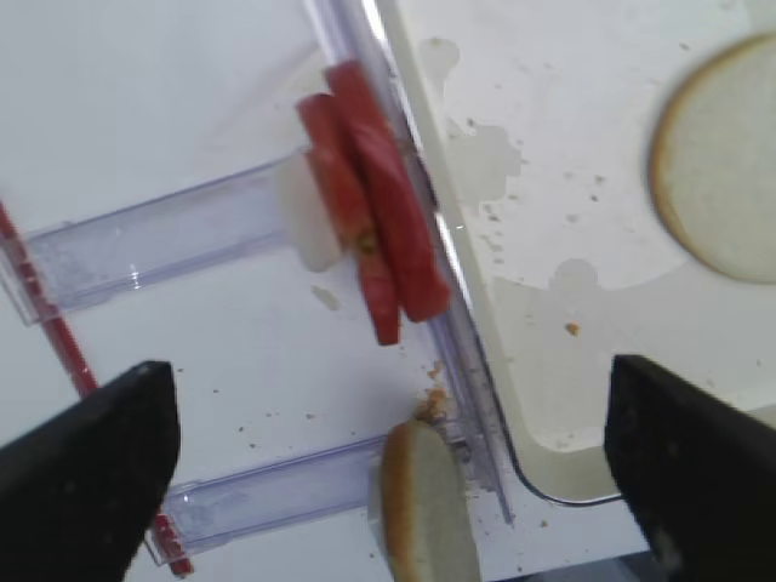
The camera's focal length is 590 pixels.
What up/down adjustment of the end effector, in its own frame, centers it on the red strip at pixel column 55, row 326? down by 5.6 cm
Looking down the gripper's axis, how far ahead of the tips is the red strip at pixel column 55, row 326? 14.3 cm
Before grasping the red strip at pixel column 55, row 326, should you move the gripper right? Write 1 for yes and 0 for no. 0
